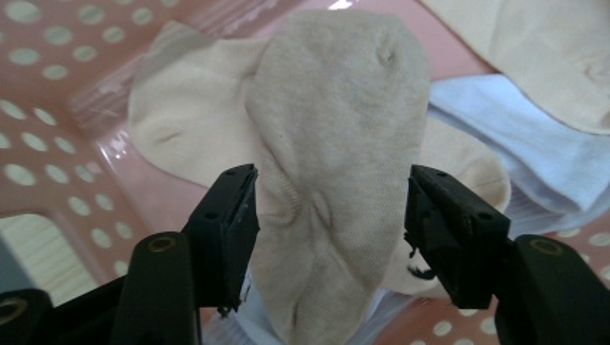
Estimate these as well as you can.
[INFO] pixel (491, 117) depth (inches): 5.8
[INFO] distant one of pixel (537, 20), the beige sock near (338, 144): pixel (537, 20)
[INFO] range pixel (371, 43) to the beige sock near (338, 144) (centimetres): 4.6
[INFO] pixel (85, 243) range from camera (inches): 4.4
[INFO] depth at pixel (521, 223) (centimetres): 15.3
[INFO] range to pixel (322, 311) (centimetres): 13.1
